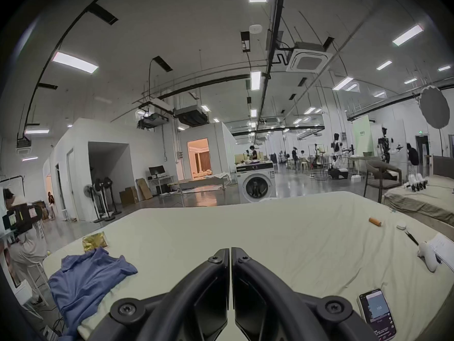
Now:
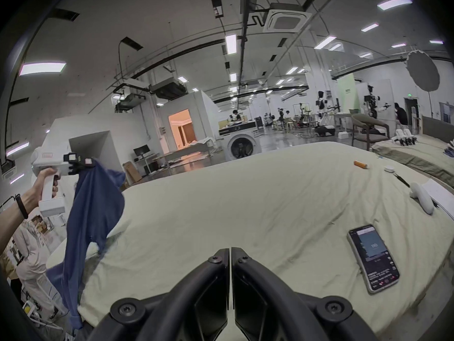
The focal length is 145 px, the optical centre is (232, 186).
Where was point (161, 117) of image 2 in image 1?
[180, 141]
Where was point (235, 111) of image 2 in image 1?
[251, 147]
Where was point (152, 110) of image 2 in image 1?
[173, 134]
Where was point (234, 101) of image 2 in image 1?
[252, 136]
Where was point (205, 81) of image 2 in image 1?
[226, 113]
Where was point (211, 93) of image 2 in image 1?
[231, 125]
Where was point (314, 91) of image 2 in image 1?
[330, 132]
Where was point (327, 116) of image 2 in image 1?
[341, 158]
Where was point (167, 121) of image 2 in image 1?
[185, 146]
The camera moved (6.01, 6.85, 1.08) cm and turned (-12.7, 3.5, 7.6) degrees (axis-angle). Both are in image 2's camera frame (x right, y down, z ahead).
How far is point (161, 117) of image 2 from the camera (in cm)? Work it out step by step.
Match in image 1: (180, 141)
Lens distortion: too large to triangulate
Depth by eye ≈ 628.9 cm
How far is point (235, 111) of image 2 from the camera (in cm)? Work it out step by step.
Match in image 1: (251, 147)
Lens distortion: too large to triangulate
Depth by eye ≈ 668.8 cm
